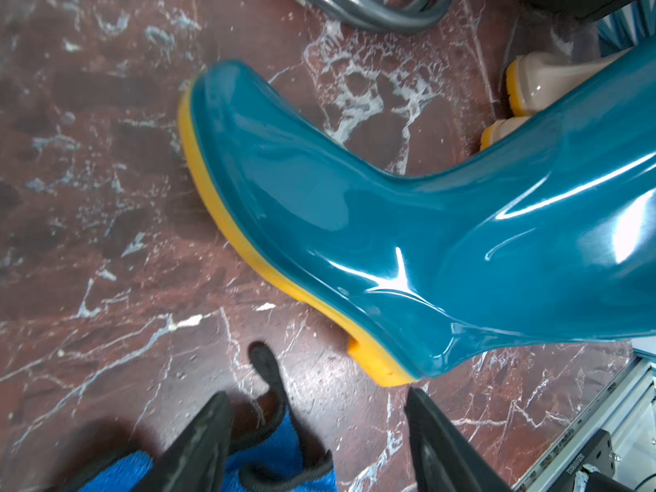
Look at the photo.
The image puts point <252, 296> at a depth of twenty centimetres.
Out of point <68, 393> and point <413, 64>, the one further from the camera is point <413, 64>.
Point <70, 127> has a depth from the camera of fifteen centimetres.
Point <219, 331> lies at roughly nineteen centimetres from the camera.
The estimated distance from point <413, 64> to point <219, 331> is twenty-nine centimetres.
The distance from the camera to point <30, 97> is fourteen centimetres.
